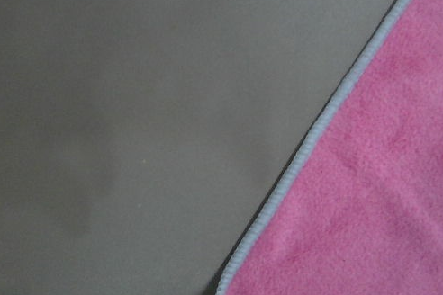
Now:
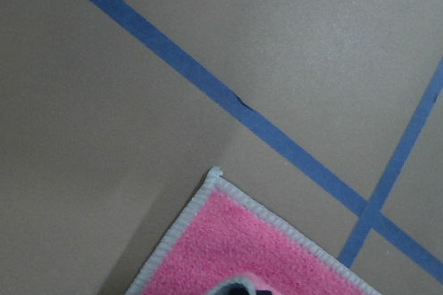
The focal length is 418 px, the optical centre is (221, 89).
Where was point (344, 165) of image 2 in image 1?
out of view
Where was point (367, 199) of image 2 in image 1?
out of view
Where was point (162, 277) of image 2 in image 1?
[401, 31]
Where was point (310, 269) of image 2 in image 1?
out of view
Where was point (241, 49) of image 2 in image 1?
out of view
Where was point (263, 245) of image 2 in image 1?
out of view
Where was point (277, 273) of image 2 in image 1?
out of view
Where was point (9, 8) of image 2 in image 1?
out of view
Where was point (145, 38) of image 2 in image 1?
out of view
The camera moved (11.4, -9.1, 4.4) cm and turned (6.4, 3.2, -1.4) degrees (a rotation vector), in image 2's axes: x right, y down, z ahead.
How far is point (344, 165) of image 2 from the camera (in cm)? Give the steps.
Match in image 1: out of view, so can't triangulate
Depth ~ 23.3 cm
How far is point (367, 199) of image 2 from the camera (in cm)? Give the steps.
Match in image 1: out of view, so can't triangulate
Depth ~ 23.6 cm
